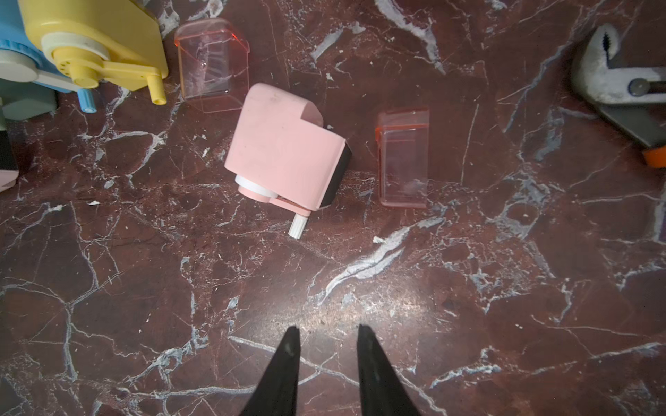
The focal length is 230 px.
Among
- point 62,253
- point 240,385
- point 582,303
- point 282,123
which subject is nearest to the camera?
point 282,123

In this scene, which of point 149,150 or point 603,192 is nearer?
point 603,192

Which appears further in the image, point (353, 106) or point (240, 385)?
point (240, 385)

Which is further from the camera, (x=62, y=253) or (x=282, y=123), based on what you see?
(x=62, y=253)

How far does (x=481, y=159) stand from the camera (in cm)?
18.6

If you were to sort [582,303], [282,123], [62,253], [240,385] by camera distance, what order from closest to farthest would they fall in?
[282,123] → [582,303] → [240,385] → [62,253]

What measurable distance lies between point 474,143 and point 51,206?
438 millimetres

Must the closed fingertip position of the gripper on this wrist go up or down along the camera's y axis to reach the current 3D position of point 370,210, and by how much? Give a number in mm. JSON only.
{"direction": "up", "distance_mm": 46}

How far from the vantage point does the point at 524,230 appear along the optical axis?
182 millimetres

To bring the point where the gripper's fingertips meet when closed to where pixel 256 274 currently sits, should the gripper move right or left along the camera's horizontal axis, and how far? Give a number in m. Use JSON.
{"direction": "left", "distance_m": 0.068}

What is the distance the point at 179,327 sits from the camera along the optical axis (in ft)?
0.787

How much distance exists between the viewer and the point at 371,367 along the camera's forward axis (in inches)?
2.82

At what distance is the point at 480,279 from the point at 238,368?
235 mm

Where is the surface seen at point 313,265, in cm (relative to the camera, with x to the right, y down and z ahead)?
(-1.3, 5.1, 21.3)

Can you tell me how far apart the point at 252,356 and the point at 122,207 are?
0.198 metres

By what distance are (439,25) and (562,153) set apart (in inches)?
5.20

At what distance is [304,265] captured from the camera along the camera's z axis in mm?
215

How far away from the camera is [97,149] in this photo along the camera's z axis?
0.250m

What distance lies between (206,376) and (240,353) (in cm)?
4.7

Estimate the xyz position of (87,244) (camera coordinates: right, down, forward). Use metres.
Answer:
(-0.263, 0.040, 0.257)

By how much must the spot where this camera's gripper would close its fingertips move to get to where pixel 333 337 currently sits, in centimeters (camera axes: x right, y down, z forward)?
(0.5, 6.2, 11.7)

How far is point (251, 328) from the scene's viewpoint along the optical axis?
22.6 cm

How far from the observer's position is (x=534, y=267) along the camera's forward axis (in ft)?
0.597

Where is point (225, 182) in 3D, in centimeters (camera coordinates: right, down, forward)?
(-9.8, -2.1, 22.5)

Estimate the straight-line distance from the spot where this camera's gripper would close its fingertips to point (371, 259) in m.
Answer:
0.115

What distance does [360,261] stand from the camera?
0.674 ft

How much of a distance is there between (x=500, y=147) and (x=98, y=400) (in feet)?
1.539
